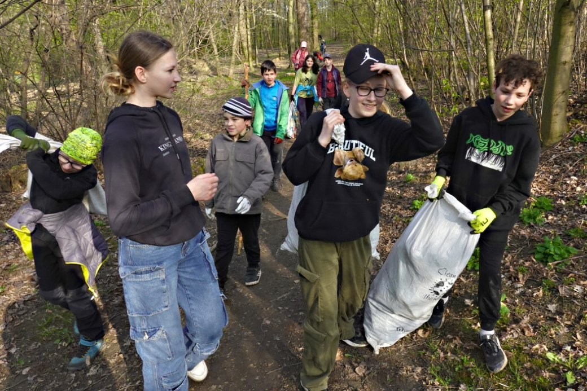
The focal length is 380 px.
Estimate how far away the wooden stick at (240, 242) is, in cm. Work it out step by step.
Endpoints: (239, 229), (240, 255)
True size ≈ 30.7 cm
Size in the image = √((240 - 239)² + (255 - 229)²) = 26 px
Depth = focal length · true size / size in the image = 380 · 30.7 / 26 = 448.7 cm
